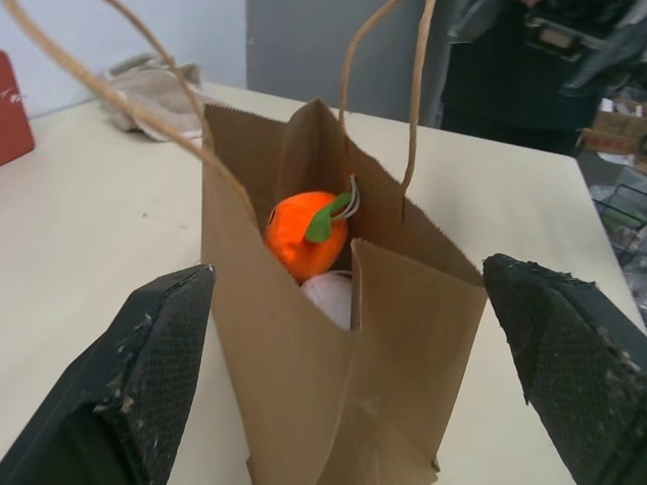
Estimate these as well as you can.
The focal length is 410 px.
(1) how far apart the orange carrot at (301, 235) and point (262, 466)
Answer in cm.
Solution: 13.1 cm
(2) Camera-to-orange carrot at (301, 235) range in cm?
Solution: 25.4 cm
(3) Does the gap between the lens and point (164, 298) exceed 10 cm? Write 1 for yes and 0 for no.
Solution: 0
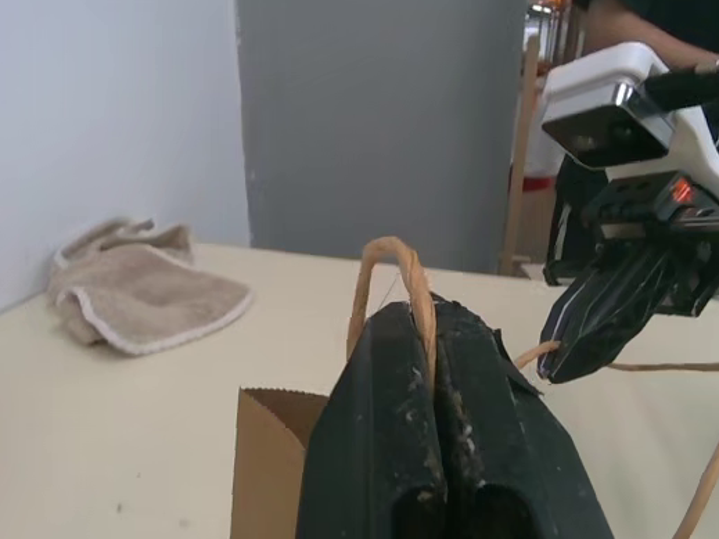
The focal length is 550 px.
(4) how far apart point (349, 365) and point (528, 409)
Answer in cm.
Solution: 2.3 cm
(5) Camera-to-point (245, 50) range in cm?
Solution: 100.9 cm
(6) Does the gap between the lens and point (528, 409) exceed 5 cm? Write 1 for yes and 0 for no.
Solution: 1
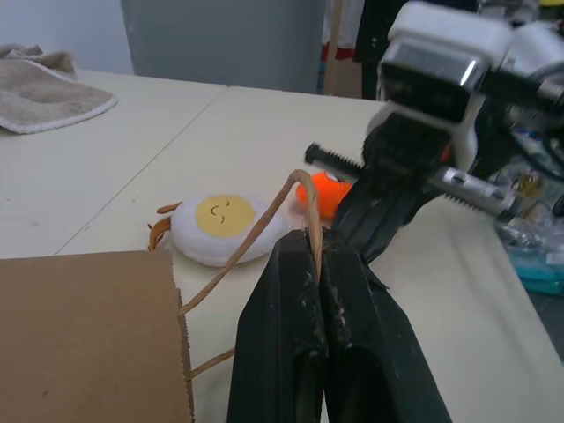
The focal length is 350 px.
(7) how far apart point (129, 16) and the egg toy at (222, 227)
Answer in cm.
Solution: 93.4 cm
(8) Camera-to-egg toy at (222, 227) range in cm?
Solution: 27.2 cm
(9) Does the gap between the lens and point (485, 236) exceed 80 cm? Write 1 for yes and 0 for no.
Solution: 0
